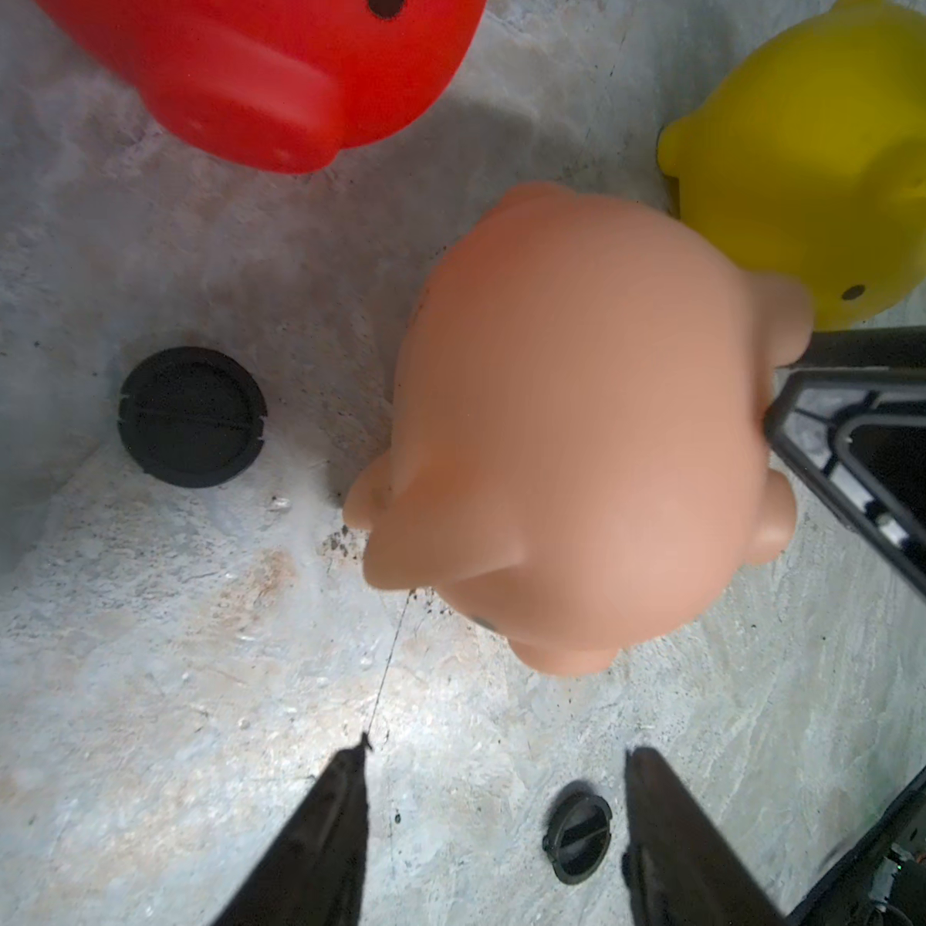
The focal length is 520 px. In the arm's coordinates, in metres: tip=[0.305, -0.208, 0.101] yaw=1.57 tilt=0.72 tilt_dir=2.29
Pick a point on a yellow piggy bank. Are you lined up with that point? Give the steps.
Yellow piggy bank: at (830, 160)
Where the gripper would land if it went straight down: (341, 631)
Gap right in the picture ≈ 0.159 m
Gap up in the picture ≈ 0.157 m
Picture right, in the arm's axes = (cos(yaw), sin(yaw)) = (cos(1.57), sin(1.57)) = (0.001, 1.000)
Picture up, in the arm's axes = (-sin(yaw), cos(yaw)) = (-1.000, 0.001)
Move = gap right × picture right + gap up × picture up = 0.159 × (0.001, 1.000) + 0.157 × (-1.000, 0.001) = (-0.157, 0.159) m
Goal = tip + move = (0.305, -0.208) + (-0.157, 0.159) = (0.148, -0.049) m
Distance to move = √((-0.157)² + 0.159²) = 0.223 m
Lined up (within 0.02 m)? 0.223 ≥ 0.02, so no
